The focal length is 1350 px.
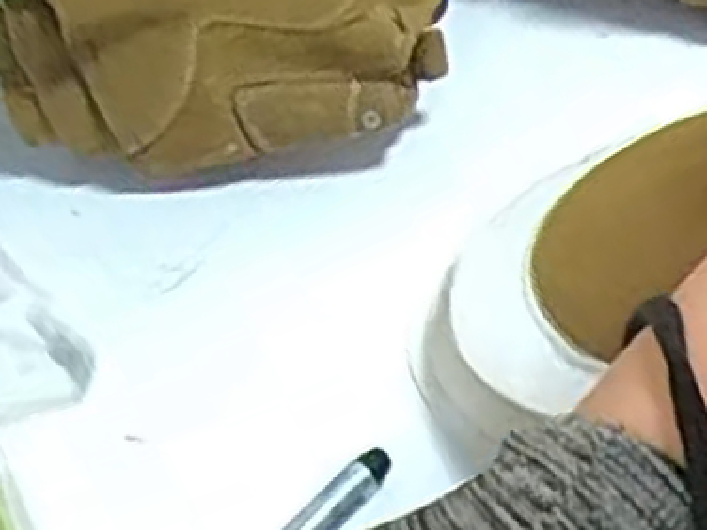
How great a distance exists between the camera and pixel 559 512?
24.8cm

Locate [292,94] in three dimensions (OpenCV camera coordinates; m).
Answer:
(-0.029, -0.083, 0.664)

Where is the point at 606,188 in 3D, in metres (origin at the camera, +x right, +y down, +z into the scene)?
(0.102, -0.031, 0.539)

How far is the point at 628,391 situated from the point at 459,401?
29.3 centimetres

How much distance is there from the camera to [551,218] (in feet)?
1.785

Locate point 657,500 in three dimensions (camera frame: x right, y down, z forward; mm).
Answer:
(56, 43, 245)

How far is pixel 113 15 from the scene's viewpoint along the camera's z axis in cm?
63.4

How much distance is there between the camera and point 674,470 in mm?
245

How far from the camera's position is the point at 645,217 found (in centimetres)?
50.6

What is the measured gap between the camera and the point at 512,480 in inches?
10.13

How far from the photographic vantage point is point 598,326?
485mm

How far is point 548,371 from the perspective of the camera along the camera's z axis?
49.2 centimetres

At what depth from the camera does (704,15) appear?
775 millimetres
